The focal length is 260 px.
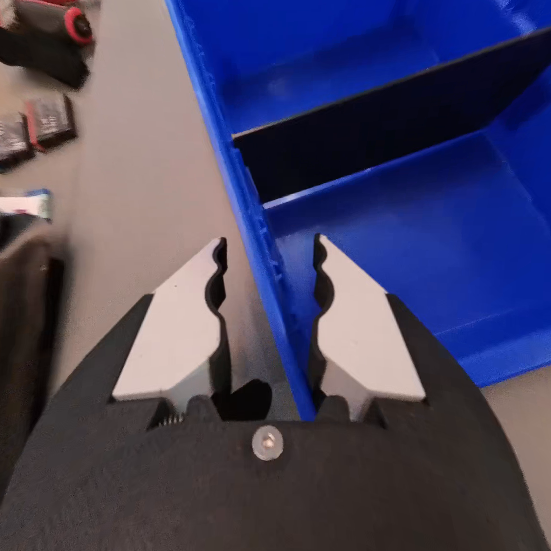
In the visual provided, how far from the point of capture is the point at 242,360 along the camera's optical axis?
182mm

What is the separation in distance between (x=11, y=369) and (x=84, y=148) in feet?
0.623

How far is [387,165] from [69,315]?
273 millimetres

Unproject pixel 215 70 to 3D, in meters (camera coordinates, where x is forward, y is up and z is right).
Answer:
(0.208, 0.174, -0.051)

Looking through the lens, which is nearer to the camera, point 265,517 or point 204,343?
point 265,517

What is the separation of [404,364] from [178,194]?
205 mm

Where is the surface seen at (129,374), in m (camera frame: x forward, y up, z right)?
(0.066, -0.025, -0.037)

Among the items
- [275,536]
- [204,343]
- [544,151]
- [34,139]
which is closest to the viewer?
[275,536]

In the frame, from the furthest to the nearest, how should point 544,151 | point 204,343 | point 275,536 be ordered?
1. point 544,151
2. point 204,343
3. point 275,536

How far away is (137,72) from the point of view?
0.240 meters

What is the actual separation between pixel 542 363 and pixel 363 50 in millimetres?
259

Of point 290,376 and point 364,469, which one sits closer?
point 364,469

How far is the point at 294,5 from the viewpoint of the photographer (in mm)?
185

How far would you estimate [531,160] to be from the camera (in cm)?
17.8

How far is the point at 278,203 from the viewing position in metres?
0.199

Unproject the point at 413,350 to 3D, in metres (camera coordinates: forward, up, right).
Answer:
(0.073, -0.021, 0.038)

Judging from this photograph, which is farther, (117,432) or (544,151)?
(544,151)

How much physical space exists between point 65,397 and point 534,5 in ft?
0.918

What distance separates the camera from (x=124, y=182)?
0.713ft

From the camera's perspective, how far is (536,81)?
6.13 inches

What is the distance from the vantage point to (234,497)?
0.144 feet

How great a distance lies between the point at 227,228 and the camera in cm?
20.2

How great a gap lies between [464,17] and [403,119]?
11.4cm
